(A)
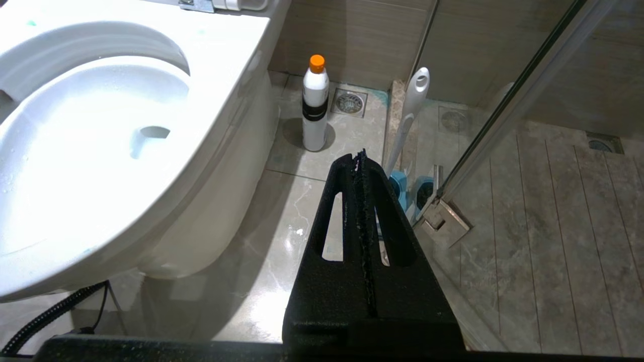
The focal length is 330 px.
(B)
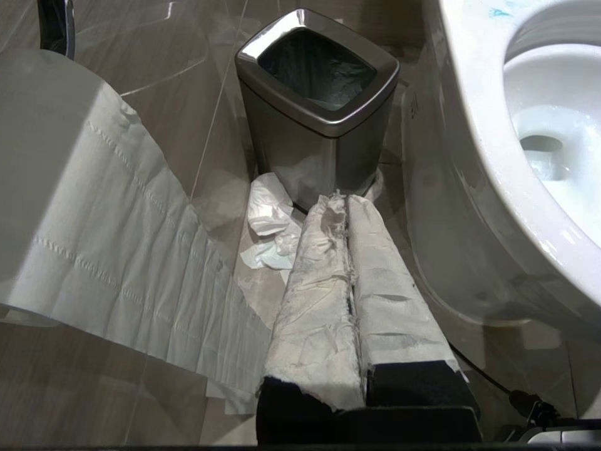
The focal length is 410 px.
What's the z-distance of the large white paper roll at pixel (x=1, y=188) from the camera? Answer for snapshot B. About 146 millimeters.
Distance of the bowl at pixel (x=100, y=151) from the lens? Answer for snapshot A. About 560 millimeters.
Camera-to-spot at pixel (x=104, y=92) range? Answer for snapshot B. About 177 millimeters.
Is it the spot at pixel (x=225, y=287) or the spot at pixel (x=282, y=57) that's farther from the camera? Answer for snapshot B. The spot at pixel (x=282, y=57).
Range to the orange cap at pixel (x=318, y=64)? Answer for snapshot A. About 660 millimeters.
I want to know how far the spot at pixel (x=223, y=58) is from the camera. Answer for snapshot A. About 470 millimeters.
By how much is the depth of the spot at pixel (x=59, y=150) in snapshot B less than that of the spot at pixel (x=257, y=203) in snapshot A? 636 millimeters.
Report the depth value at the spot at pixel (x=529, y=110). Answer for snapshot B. About 584 millimeters.
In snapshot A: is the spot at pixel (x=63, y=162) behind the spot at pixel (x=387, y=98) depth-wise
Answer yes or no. No.
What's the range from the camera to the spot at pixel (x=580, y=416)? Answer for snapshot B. About 660 millimeters.
